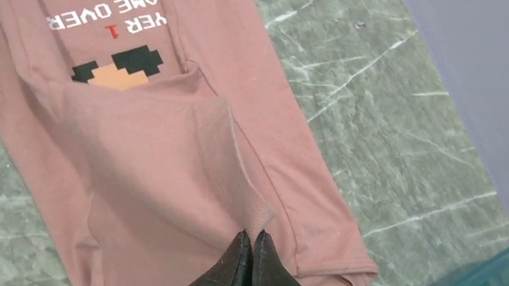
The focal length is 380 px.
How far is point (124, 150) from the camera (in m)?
0.220
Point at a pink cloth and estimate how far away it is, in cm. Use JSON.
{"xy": [146, 175], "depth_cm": 20.7}
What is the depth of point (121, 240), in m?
0.288
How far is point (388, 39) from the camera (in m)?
0.466
